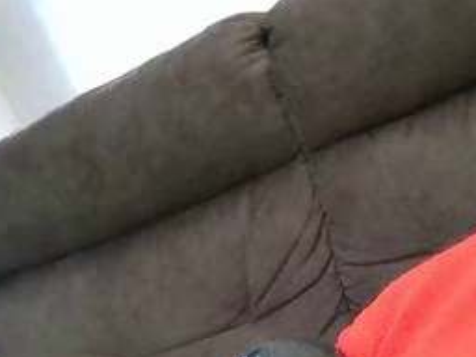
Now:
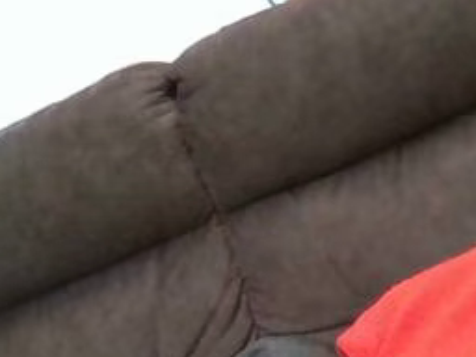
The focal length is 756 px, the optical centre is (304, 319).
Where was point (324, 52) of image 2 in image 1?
[399, 2]
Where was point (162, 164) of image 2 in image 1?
[253, 107]
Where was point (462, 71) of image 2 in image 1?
out of view
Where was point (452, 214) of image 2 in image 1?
out of view
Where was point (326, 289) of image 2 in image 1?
[396, 223]
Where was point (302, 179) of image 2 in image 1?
[378, 121]
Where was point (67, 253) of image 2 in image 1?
[172, 187]
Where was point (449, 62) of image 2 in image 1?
out of view
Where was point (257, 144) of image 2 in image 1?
[337, 88]
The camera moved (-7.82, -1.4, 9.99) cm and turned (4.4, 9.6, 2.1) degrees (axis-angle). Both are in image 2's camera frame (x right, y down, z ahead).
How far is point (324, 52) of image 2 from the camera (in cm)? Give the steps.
Same point in image 1: (399, 2)
Lens distortion: small
Without the rotation = (399, 2) rotated by (-4.4, -9.6, -2.1) degrees = (261, 69)
Parallax in x = 261 - 324 = -63 px
Pixels from centre = 261 - 304 = -43 px
Depth = (focal length * move right - pixels from centre * move ahead) / parallax = (756 * (-7.82) - (-43) * 9.99) / (-63) = (-5911.92 - (-429.57)) / (-63) = -5482.35 / (-63) = 87.0 cm
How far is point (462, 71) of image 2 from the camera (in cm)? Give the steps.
Same point in image 1: out of view, so can't triangulate
Estimated depth ≈ 86.9 cm
